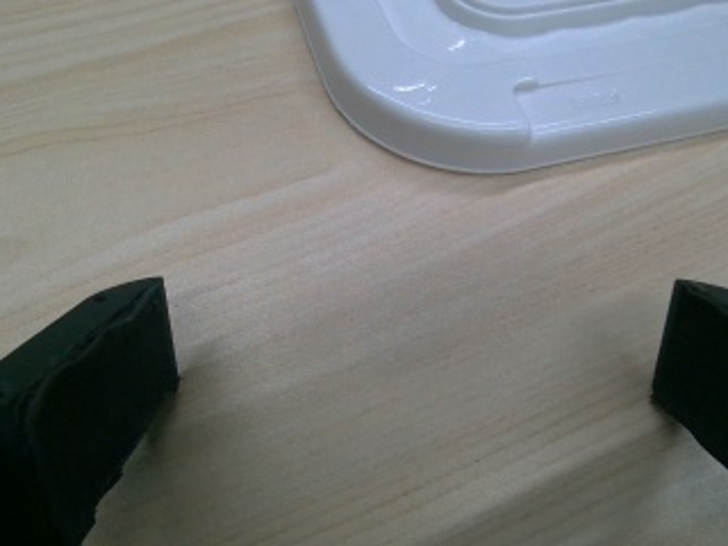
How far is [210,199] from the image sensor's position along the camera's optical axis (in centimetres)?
11.8

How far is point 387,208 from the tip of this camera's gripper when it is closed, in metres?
0.024

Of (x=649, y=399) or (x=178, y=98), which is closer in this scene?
(x=649, y=399)

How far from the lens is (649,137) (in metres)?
0.120

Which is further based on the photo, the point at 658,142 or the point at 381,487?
the point at 658,142

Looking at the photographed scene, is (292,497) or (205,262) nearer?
(292,497)

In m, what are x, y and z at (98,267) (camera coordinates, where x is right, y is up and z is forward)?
(-0.059, 0.001, 0.110)

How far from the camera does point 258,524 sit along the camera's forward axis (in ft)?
0.284

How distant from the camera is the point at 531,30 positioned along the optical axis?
13.0 centimetres

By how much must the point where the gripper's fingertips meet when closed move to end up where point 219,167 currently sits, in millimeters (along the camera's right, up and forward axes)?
(-47, 34, 9)

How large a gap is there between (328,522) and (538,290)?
63mm

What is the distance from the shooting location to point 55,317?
0.105 m

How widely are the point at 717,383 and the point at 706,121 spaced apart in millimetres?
81

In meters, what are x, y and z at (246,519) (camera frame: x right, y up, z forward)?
(-0.021, -0.044, 0.087)

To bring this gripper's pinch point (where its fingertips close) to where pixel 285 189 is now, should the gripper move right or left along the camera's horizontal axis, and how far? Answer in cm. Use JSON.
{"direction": "left", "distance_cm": 3.0}

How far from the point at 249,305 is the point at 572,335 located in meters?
0.068

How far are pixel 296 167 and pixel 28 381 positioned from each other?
0.254ft

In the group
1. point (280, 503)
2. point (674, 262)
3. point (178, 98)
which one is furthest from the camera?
point (178, 98)

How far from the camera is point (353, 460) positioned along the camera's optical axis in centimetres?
9.1

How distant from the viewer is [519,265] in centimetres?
10.9

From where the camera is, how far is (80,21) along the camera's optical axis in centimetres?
14.7

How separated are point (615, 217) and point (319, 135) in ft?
0.244

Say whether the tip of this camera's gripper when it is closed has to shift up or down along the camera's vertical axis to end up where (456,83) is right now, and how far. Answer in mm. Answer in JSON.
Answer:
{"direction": "up", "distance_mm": 53}

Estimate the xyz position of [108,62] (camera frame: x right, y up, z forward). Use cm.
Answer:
(-7.2, 5.9, 13.9)

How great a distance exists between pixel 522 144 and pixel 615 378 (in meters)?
0.055

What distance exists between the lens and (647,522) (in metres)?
0.086

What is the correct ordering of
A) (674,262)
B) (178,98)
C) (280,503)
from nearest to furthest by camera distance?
(280,503), (674,262), (178,98)
